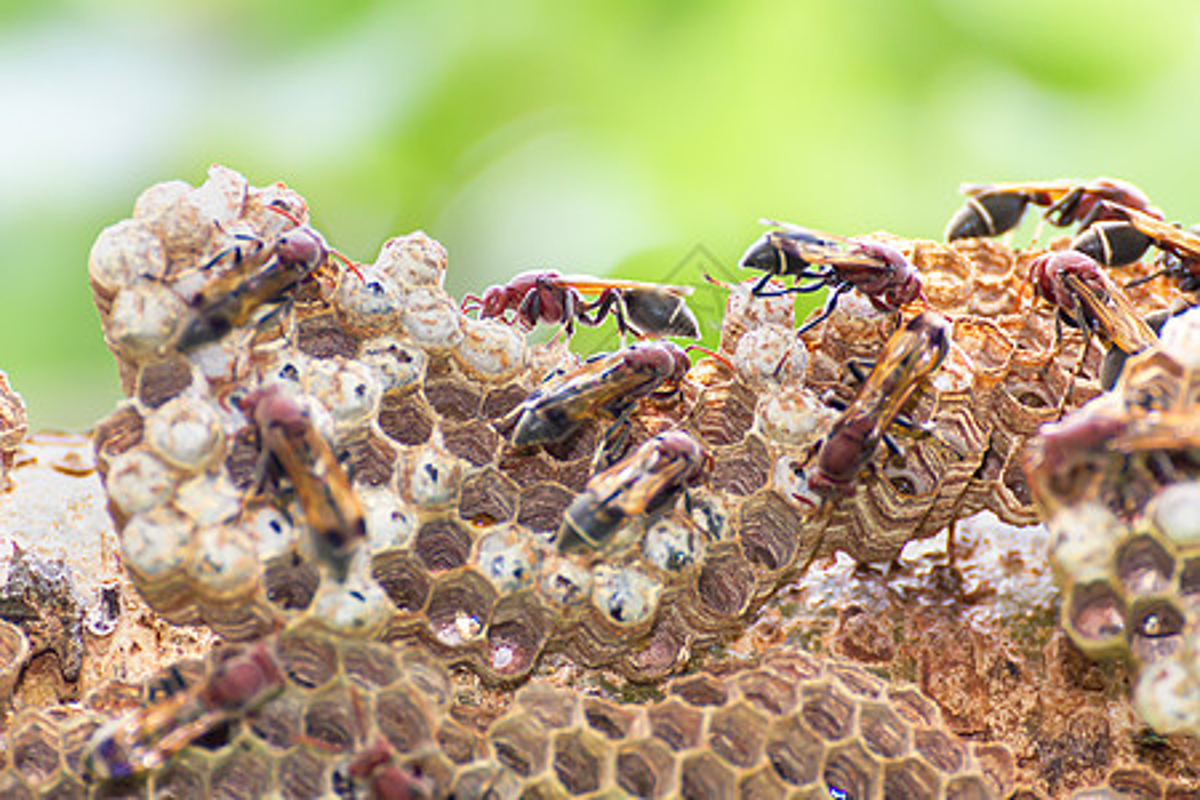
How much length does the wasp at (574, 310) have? about 0.5in
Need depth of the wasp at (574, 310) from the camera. about 4.6in
